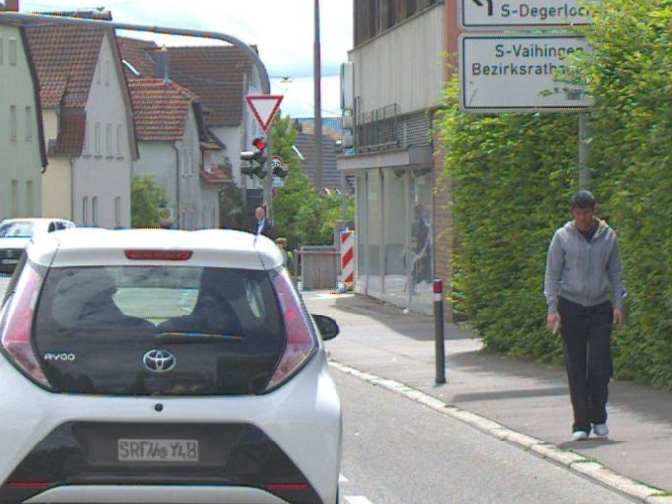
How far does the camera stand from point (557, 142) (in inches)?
1283

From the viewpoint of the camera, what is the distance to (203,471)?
1397 centimetres

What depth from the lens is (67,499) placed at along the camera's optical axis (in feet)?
45.9

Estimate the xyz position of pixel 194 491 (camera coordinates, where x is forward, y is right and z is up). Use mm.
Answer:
(14005, -584, -981)

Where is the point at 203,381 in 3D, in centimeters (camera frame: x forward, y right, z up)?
(1404, -55, -53)

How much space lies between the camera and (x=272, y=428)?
14049 millimetres

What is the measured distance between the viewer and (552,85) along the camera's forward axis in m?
30.3

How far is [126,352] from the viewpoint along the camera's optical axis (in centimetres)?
1409

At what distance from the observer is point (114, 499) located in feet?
45.8

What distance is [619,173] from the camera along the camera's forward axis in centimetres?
2739

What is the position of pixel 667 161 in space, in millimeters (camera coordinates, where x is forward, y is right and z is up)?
(26513, 2576, 701)

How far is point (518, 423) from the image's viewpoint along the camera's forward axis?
1005 inches
